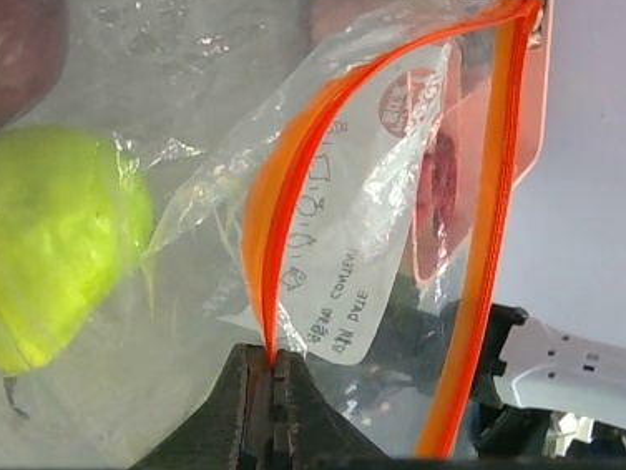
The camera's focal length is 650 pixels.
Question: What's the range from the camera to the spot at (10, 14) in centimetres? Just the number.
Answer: 29.3

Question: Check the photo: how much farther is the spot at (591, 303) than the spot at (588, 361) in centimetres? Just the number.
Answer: 35.7

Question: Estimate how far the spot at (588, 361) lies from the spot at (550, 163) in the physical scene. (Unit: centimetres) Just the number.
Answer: 35.5

